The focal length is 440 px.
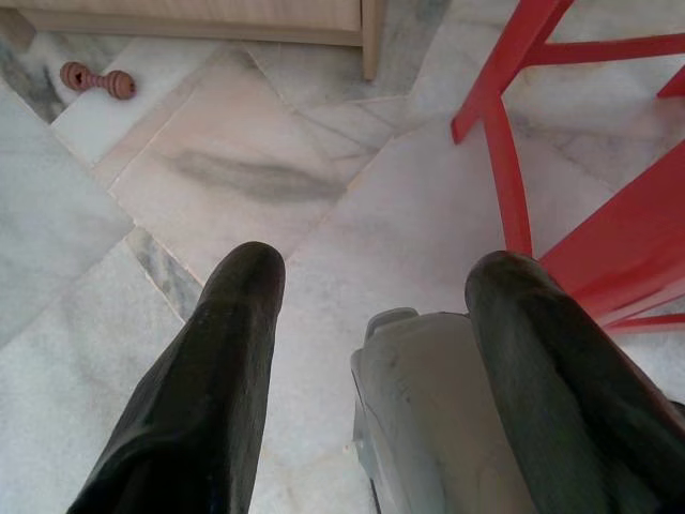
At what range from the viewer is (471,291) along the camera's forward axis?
0.327 ft

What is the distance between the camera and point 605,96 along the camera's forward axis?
61.3cm

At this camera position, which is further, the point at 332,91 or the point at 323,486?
the point at 332,91

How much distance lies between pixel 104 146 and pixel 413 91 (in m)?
0.467

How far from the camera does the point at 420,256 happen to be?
0.566 meters

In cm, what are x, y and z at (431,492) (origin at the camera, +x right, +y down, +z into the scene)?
(1.9, 5.1, 9.3)

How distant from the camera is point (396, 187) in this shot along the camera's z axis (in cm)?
59.5

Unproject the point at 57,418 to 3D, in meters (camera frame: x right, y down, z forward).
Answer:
(-0.361, 0.205, 0.546)

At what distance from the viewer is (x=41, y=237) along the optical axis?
2.024ft

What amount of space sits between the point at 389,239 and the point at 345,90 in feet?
0.785

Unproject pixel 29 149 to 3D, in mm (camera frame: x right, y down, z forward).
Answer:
(-476, -162, 657)

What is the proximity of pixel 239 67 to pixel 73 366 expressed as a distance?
19.10 inches

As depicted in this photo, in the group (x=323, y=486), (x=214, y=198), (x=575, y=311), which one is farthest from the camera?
(x=214, y=198)

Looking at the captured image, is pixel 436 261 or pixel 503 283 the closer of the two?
pixel 503 283

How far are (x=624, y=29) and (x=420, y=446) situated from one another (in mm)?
774

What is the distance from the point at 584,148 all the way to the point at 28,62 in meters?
0.862

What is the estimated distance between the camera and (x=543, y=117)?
61.0 centimetres

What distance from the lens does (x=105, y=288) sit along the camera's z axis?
23.15 inches

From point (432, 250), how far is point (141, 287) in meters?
0.391

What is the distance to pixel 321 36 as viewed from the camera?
59.7cm

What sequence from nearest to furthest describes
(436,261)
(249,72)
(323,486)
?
1. (323,486)
2. (436,261)
3. (249,72)

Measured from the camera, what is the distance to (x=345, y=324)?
0.548 m

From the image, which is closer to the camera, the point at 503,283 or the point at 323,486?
the point at 503,283
